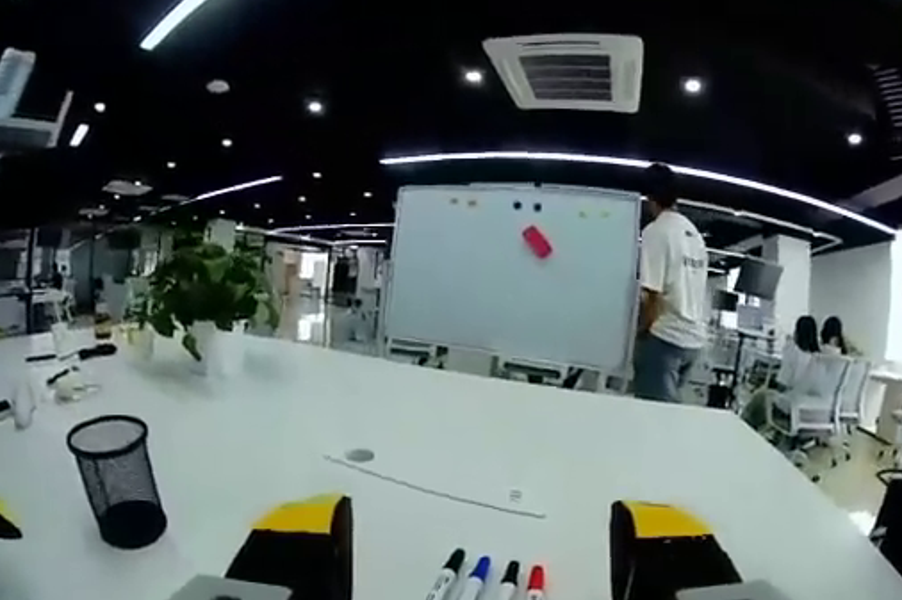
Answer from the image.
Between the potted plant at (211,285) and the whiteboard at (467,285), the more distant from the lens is the whiteboard.
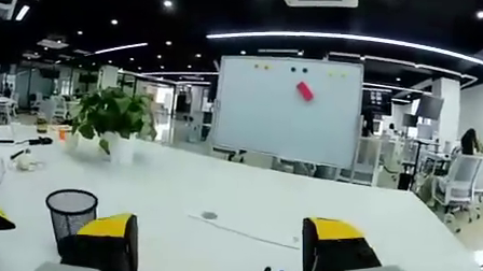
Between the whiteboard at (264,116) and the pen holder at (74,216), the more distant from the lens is the whiteboard.
